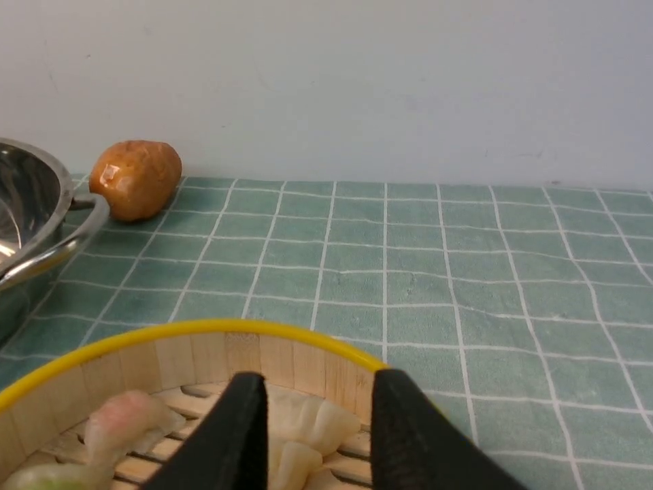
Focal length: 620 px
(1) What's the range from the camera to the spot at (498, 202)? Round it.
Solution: 22 inches
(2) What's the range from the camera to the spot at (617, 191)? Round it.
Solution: 23 inches
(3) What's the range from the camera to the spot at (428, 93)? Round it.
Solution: 22 inches
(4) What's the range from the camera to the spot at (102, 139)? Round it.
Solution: 24 inches
